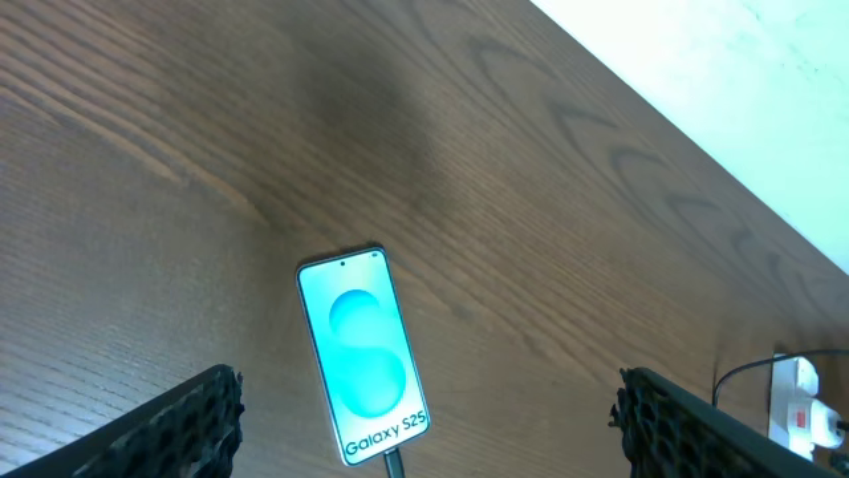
you're the gripper. is the phone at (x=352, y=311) less than 13 centimeters from your fingertips? Return a boolean.
false

